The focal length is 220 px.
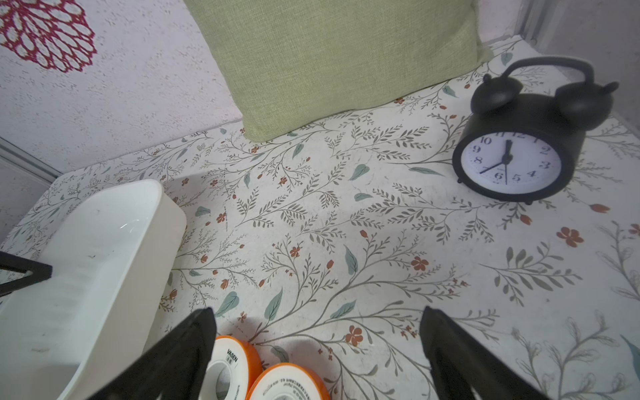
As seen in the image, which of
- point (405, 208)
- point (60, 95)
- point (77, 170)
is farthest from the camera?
point (77, 170)

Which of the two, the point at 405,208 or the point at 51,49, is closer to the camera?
the point at 405,208

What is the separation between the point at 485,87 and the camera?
0.20 meters

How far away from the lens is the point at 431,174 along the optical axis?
275mm

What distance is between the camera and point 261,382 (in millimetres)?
194

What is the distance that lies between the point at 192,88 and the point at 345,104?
35.1 cm

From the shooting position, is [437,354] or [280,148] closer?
[437,354]

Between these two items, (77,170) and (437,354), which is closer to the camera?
(437,354)

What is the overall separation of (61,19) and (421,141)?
647 mm

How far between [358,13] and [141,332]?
410mm

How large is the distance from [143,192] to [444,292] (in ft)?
1.29

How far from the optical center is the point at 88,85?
0.48 meters

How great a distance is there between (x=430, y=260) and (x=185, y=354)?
0.22 m

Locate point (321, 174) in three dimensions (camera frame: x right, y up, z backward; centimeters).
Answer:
(0.6, 2.9, -33.2)

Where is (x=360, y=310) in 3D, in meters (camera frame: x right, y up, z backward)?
(0.043, -0.105, -0.220)

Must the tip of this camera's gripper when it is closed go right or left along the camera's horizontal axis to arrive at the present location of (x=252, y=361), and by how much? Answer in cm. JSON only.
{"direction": "left", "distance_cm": 6.1}

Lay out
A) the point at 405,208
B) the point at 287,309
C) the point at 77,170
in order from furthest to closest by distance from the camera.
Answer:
the point at 77,170 → the point at 405,208 → the point at 287,309

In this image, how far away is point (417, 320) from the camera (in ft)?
0.66

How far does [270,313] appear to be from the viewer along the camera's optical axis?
0.25m

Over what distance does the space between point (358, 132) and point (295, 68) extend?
12.7 cm

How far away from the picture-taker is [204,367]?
91mm

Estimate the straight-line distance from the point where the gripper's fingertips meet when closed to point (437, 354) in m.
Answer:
0.05

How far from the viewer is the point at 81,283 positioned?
0.991ft

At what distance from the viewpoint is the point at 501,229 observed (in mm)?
219

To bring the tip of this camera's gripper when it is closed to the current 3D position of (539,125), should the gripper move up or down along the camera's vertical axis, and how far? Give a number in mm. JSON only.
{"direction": "up", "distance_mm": 101}

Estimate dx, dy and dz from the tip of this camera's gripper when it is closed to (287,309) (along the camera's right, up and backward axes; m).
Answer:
(-0.032, -0.064, -0.147)

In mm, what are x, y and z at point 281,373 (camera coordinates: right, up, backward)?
(-31, -143, -192)
